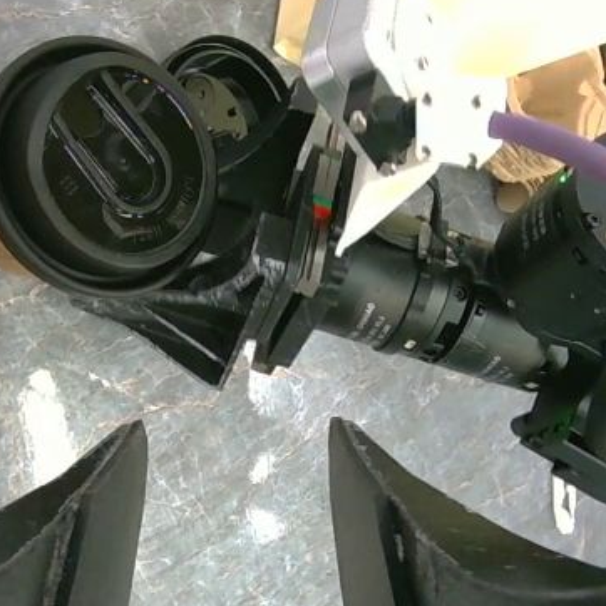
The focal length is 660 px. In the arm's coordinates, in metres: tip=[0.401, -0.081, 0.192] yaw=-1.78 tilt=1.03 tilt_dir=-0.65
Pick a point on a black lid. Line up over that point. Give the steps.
Black lid: pixel (99, 159)
Spot straight below the gripper: (7, 399)
Error right in the image ≈ 0.001 m
Error up in the image ≈ 0.083 m
Image right, in the arm's axes = (cos(yaw), sin(yaw)) = (cos(-1.78), sin(-1.78)) = (-0.208, -0.978)
Image up, in the arm's axes = (-sin(yaw), cos(yaw)) = (0.978, -0.208)
Move = error right × image right + error up × image up = 0.001 × (-0.208, -0.978) + 0.083 × (0.978, -0.208) = (0.081, -0.018) m
Target = tip + move = (0.401, -0.081) + (0.081, -0.018) = (0.482, -0.099) m
Distance to move = √(0.081² + (-0.018)²) = 0.083 m
Lined up before the move (within 0.02 m)? 0.083 ≥ 0.02, so no
